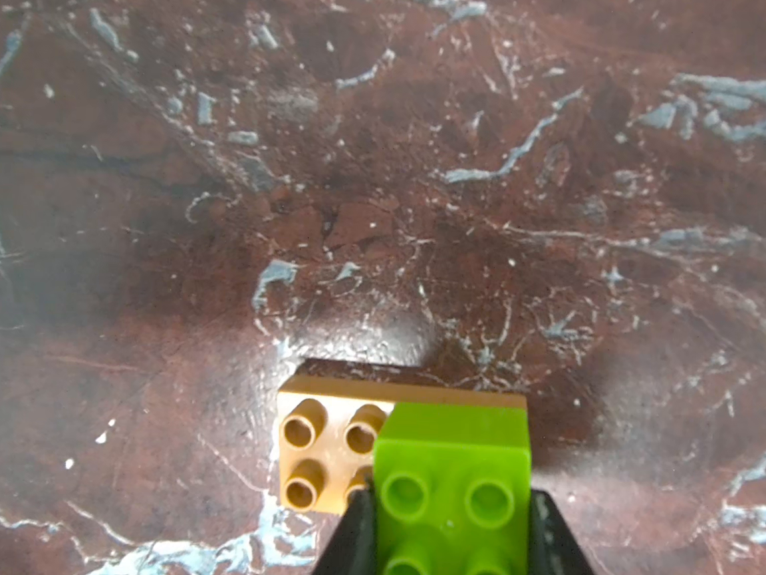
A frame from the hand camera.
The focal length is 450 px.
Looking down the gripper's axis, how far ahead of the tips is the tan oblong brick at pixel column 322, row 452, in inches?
0.8 inches
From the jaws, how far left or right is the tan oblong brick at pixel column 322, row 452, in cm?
3.3 centimeters left
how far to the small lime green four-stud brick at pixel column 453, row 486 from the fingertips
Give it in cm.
1.1 centimeters
